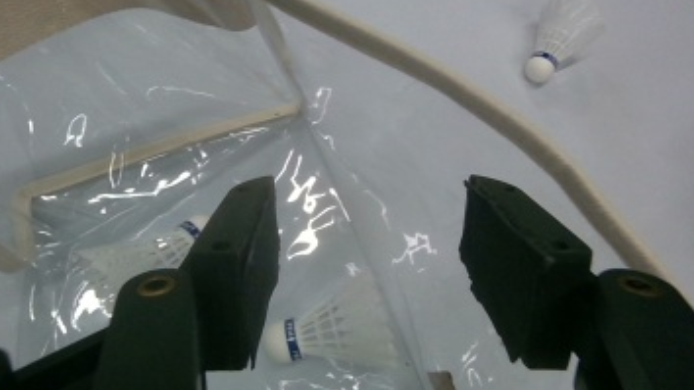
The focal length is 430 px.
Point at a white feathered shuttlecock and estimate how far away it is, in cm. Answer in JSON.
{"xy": [342, 332], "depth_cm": 29.7}
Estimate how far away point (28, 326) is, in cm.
25.4
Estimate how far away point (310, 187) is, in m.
0.326
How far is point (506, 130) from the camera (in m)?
0.128
